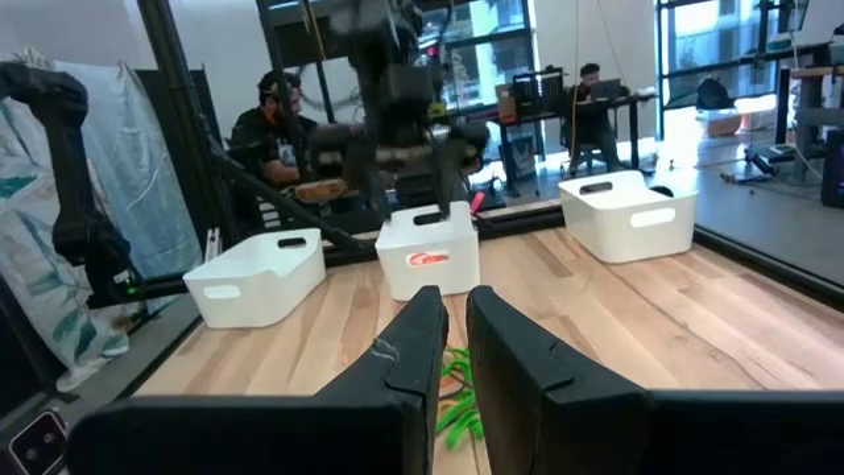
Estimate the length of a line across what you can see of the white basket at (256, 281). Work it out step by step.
Real size ≈ 19.9 cm
Opposite edges: (201, 311), (322, 250)
Size in pixels = √((322 − 201)² + (311 − 250)²) = 136 px
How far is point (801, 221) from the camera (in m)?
2.382
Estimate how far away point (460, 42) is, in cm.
378.0
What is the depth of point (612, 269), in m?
0.567
